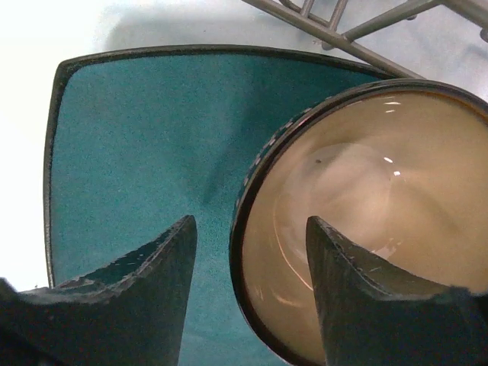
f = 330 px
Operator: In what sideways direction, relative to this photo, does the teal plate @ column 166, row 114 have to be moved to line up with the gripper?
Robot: right
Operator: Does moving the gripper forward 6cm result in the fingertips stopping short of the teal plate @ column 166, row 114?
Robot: No.
